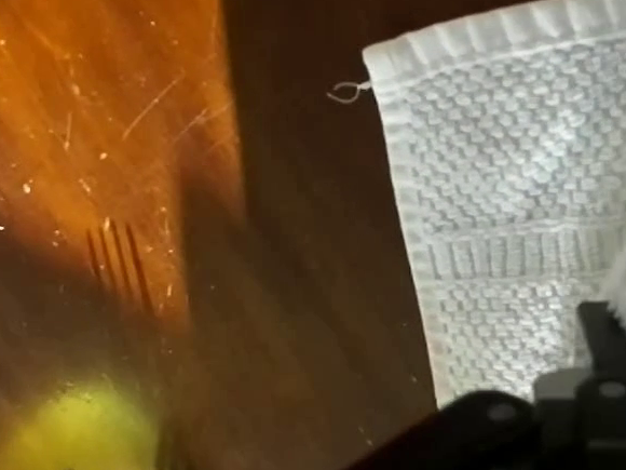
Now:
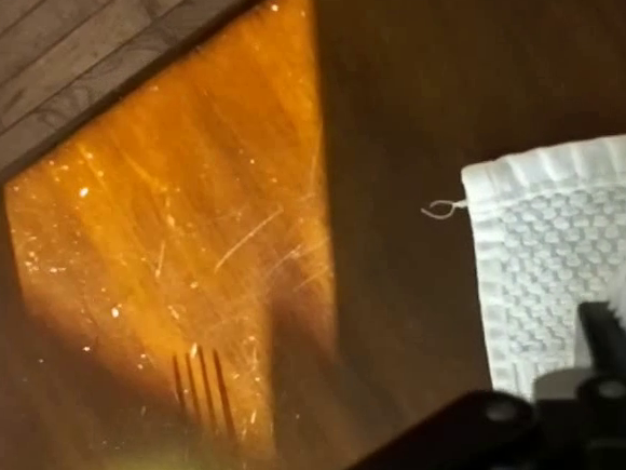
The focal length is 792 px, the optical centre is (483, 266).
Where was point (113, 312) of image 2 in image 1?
[25, 188]
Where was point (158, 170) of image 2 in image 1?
[59, 36]
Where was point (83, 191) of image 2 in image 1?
out of view
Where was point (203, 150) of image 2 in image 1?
[103, 14]
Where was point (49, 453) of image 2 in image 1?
out of view
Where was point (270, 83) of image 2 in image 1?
out of view
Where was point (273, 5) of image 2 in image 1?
out of view
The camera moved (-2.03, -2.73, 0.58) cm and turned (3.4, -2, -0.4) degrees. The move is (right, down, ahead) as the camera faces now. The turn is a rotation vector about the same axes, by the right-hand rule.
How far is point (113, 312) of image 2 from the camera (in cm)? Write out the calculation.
Same point in image 1: (25, 188)
Lens distortion: small
Corrected for the turn = (25, 188) rotated by (-3.4, 2, 0.4) degrees = (63, 233)
Disparity in y = 233 − 312 = -79 px
Pixels from centre = 233 − 266 = -33 px
Depth = (focal length × move down − pixels from centre × move ahead) / disparity = (792 × (-2.73) − (-33) × 0.58) / (-79) = (-2162.16 − (-19.14)) / (-79) = -2143.02 / (-79) = 27.1 cm
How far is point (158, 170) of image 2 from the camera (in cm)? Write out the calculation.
Same point in image 1: (59, 36)
Lens distortion: small
Corrected for the turn = (59, 36) rotated by (-3.4, 2, 0.4) degrees = (101, 87)
Disparity in y = 87 − 170 = -83 px
Pixels from centre = 87 − 266 = -179 px
Depth = (focal length × move down − pixels from centre × move ahead) / disparity = (792 × (-2.73) − (-179) × 0.58) / (-83) = (-2162.16 − (-103.82)) / (-83) = -2058.34 / (-83) = 24.8 cm
